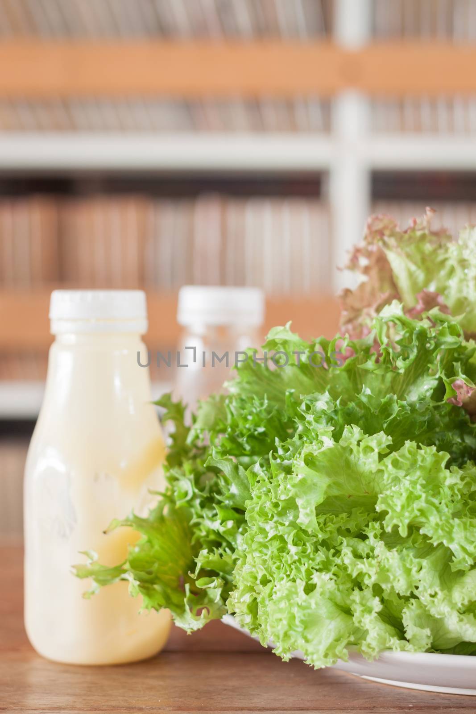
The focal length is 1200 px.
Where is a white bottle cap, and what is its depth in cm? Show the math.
Pixel: (97, 310)
Edge pixels: (49, 310), (146, 311)
Size in pixels = √((146 - 49)² + (311 - 310)²) = 97 px
Physical size ≈ 4.0 cm
Distance = focal length · physical size / size in pixels = 1200 · 4.0 / 97 = 49.5 cm
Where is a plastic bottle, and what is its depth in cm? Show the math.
Pixel: (90, 479)
Edge pixels: (81, 662), (98, 291)
Size in pixels = √((98 - 81)² + (662 - 291)²) = 371 px
Physical size ≈ 15.4 cm
Distance = focal length · physical size / size in pixels = 1200 · 15.4 / 371 = 49.8 cm
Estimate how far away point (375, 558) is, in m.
0.432
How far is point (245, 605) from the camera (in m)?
0.448
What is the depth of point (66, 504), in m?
0.493
